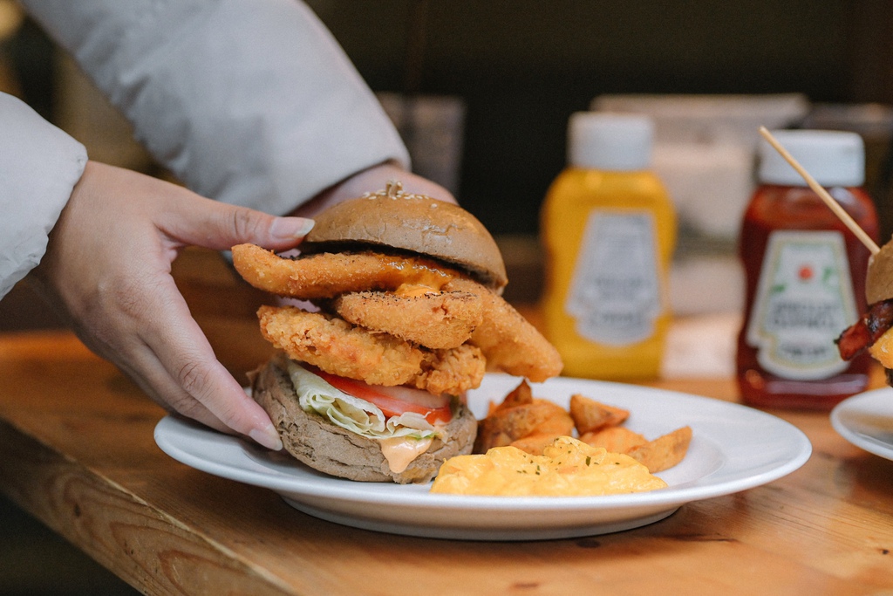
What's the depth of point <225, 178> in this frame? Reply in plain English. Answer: 0.811 metres or so.
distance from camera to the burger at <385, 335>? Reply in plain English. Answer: Roughly 0.583 metres from the viewpoint.
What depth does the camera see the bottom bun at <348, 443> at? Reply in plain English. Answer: That's 0.568 metres.
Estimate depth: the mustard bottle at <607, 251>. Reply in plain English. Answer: Looks like 0.874 metres.
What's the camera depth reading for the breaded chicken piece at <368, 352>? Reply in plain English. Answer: The depth is 0.574 metres.
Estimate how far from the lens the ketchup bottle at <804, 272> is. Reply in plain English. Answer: 0.771 metres.
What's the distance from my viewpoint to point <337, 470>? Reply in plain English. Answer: Roughly 0.568 metres.
